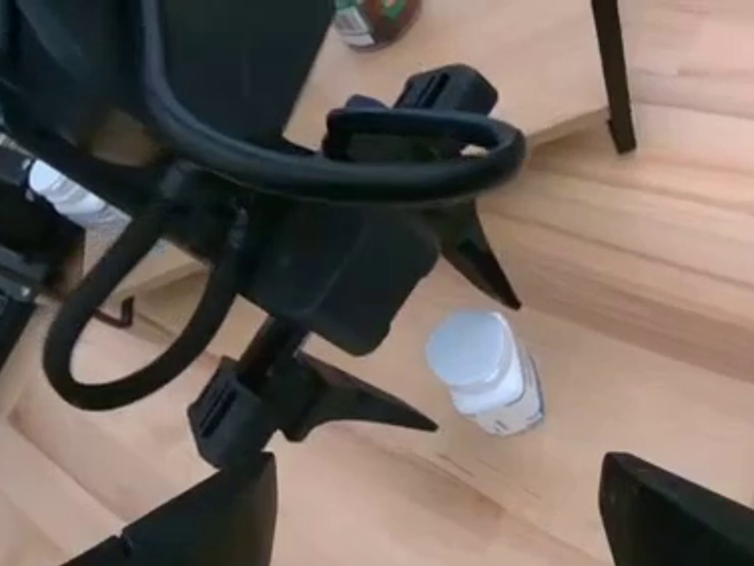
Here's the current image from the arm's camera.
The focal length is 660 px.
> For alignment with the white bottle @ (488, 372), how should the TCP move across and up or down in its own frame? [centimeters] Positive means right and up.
(3.6, -5.2)
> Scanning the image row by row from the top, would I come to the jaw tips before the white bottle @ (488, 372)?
no
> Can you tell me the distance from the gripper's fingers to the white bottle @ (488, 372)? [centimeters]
19.2
